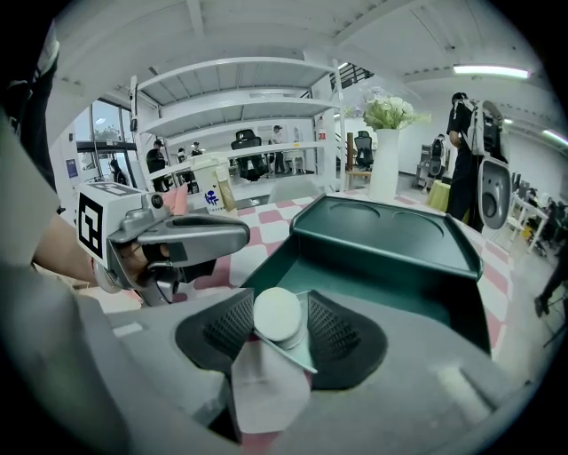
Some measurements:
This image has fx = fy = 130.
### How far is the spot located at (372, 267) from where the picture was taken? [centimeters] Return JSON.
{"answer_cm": 13.7}

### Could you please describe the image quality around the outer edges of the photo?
Dark and distorted, as with a fisheye lens.

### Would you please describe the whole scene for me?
A gripper holds a pale, round-topped object over a table with a pink and white checked cloth, where a dark green open container sits beside a white vase of flowers. Another hand-held gripper with a black and white marker is on the left. Behind the table are white metal shelves and several people in a bright, white indoor workspace.

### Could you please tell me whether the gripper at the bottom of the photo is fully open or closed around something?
Closed around a pale, round-topped object.

